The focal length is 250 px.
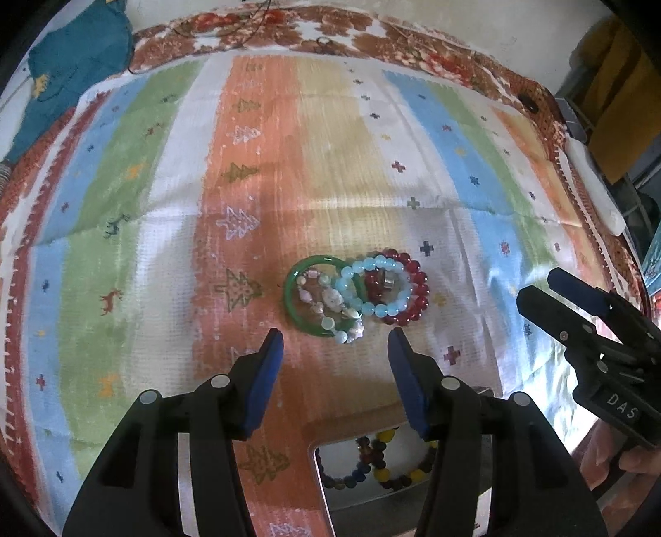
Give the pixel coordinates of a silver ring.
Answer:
[387,282]

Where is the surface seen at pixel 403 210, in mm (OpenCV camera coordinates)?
(77, -70, 271)

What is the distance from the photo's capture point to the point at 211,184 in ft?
0.774

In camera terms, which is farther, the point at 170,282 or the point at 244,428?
the point at 170,282

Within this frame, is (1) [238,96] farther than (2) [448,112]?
No

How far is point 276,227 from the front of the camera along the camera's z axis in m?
0.236

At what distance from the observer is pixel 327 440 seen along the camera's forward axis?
4.90 inches

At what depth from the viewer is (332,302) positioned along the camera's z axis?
22.0 cm

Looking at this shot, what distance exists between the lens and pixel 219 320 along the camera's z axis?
19.2 cm

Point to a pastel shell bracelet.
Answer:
[331, 308]

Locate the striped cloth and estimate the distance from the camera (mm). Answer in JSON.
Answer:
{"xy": [372, 174], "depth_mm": 282}

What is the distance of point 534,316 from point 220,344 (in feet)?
0.715

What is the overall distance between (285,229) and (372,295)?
103mm

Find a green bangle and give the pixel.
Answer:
(314,262)

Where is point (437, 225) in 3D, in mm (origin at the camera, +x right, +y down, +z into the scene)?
(119, -55, 274)

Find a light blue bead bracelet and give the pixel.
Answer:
(372, 308)

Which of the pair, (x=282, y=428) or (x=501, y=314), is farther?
(x=501, y=314)

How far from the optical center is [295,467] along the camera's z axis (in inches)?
6.34

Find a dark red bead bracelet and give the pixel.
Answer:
(415, 289)

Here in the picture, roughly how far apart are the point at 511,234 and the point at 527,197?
0.145 meters

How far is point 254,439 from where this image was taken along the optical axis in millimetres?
163

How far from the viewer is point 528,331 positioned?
25.8cm

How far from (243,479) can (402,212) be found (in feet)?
0.997
